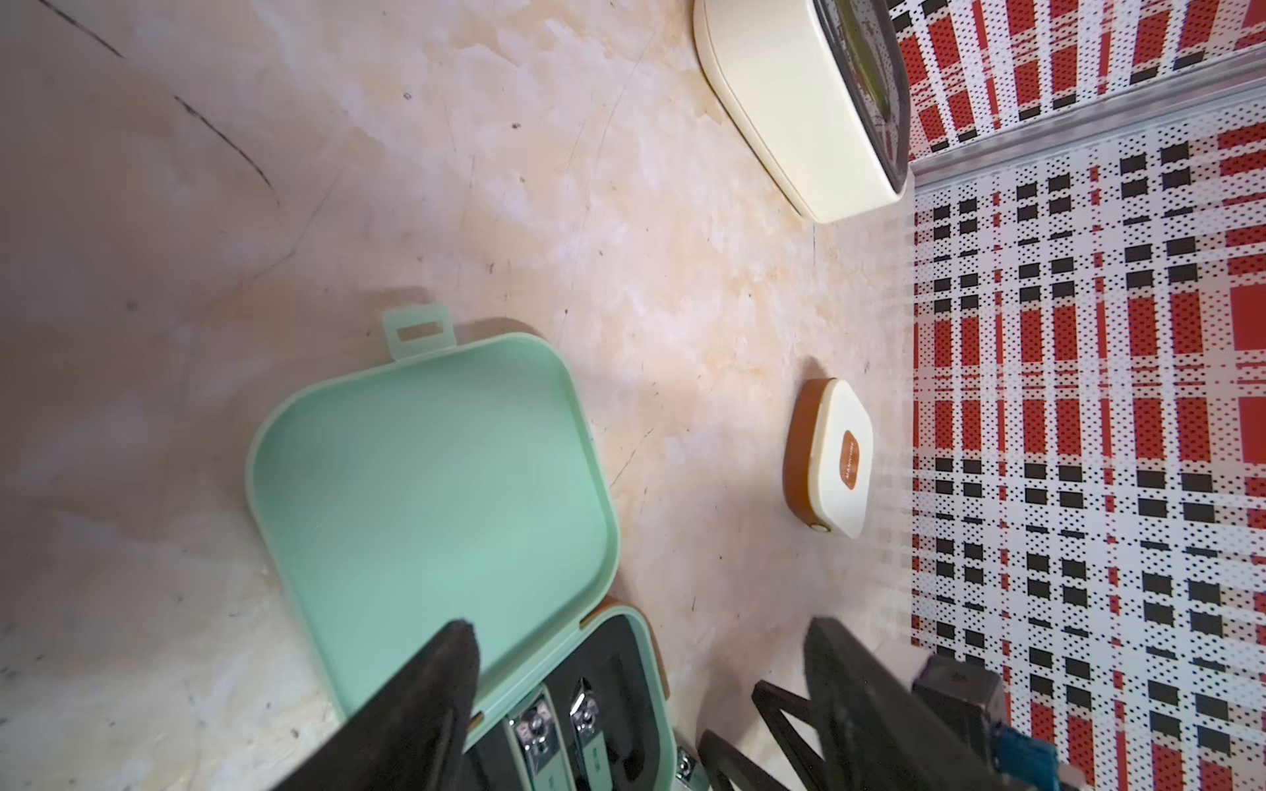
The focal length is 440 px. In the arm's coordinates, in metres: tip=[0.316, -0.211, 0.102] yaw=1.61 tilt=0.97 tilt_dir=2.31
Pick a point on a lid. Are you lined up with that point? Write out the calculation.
Lid: pixel (428, 487)
Going straight down, the gripper lands at: (458, 568)
Gap right in the image ≈ -0.010 m
Gap up in the image ≈ 0.026 m
Image right, in the arm's axes = (cos(yaw), sin(yaw)) = (cos(1.61), sin(1.61)) = (-0.039, 0.999)
Image up, in the arm's axes = (-sin(yaw), cos(yaw)) = (-0.999, -0.039)
Move = gap right * image right + gap up * image up = -0.010 * (-0.039, 0.999) + 0.026 * (-0.999, -0.039) = (-0.026, -0.011) m
Target = tip + move = (0.316, -0.211) + (-0.026, -0.011) = (0.290, -0.222) m
Distance to move = sqrt((-0.026)^2 + (-0.011)^2) = 0.028 m
Lined up (within 0.02 m)? 0.028 >= 0.02, so no
